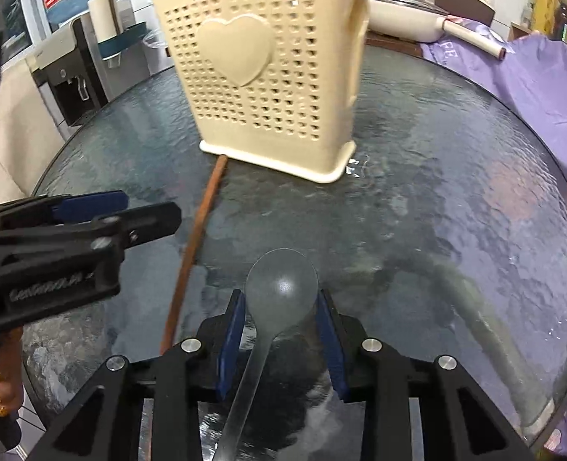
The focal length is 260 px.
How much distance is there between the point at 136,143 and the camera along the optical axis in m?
0.261

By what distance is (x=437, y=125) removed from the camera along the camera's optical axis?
0.240 meters

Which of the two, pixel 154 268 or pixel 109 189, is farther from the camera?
pixel 109 189

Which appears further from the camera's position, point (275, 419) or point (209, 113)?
point (209, 113)

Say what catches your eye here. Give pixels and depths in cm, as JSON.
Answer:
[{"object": "translucent grey spoon", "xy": [279, 286], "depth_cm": 12.5}]

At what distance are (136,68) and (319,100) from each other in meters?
0.980

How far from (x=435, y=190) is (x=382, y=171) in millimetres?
47

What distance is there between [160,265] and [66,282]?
3.89 inches

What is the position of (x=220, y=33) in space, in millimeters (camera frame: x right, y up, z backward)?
(-38, 120, -121)

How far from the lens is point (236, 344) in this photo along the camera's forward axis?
0.092m

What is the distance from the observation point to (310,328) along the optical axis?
0.430 ft

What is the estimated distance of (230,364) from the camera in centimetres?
7.9

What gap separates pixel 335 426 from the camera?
0.325 feet

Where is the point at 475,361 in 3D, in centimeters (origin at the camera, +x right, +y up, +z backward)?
(11.3, -7.6, -10.6)

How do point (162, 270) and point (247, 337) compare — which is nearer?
point (247, 337)

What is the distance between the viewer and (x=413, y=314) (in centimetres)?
12.9

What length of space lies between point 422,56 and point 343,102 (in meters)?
0.602

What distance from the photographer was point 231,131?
0.636ft
